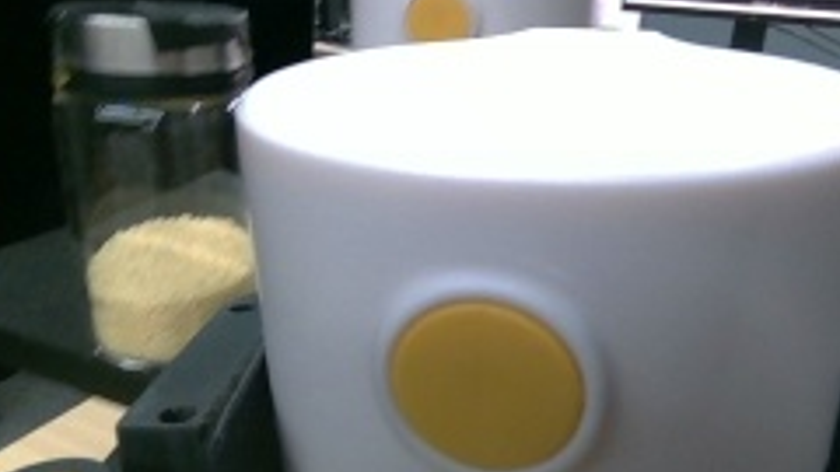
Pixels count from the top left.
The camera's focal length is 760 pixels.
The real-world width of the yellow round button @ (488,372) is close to 1.5 cm.
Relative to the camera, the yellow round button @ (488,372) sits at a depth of 5.7 cm.
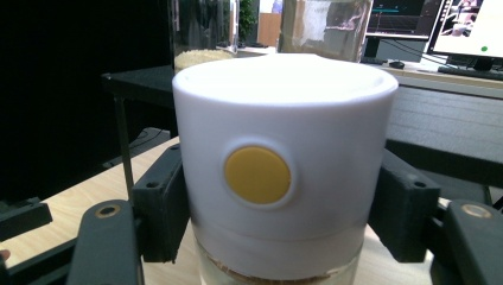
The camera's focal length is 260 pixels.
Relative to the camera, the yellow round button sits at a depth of 5.8 cm.
